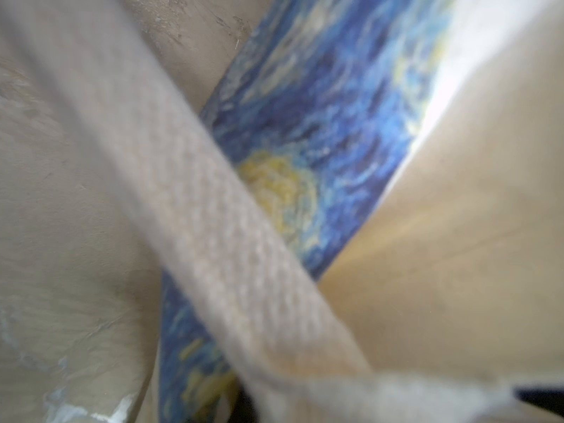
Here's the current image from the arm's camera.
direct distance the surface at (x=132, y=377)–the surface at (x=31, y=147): 118 millimeters
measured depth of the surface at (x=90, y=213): 122 millimeters
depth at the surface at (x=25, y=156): 110 millimeters
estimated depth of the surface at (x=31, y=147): 112 millimeters
